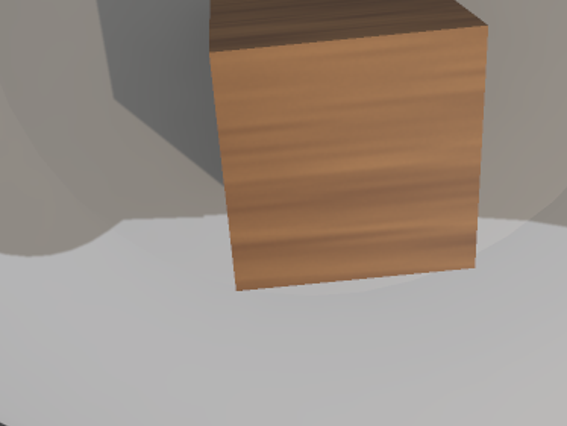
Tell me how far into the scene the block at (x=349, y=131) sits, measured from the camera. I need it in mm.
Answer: 139 mm
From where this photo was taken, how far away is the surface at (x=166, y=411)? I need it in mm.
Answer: 206 mm
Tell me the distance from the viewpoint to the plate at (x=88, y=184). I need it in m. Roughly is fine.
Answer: 0.19 m
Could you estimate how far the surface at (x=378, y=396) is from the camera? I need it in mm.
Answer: 211 mm
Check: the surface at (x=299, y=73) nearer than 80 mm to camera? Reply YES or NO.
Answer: NO
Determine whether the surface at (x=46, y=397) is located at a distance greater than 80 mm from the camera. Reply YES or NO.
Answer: YES
